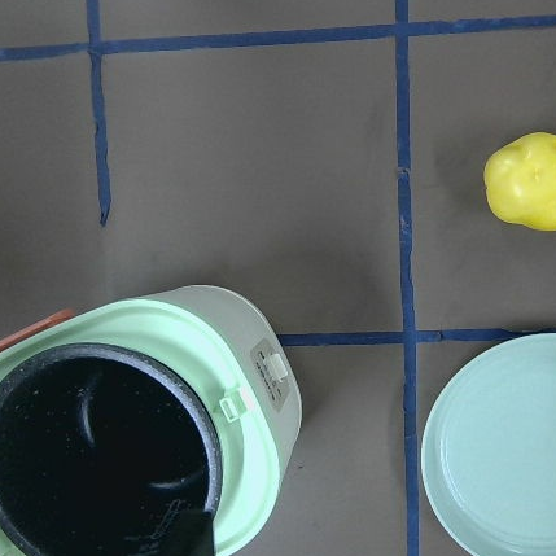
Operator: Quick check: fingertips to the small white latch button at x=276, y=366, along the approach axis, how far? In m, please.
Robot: 0.260 m.
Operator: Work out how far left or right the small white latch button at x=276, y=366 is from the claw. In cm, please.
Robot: 6.4 cm left.
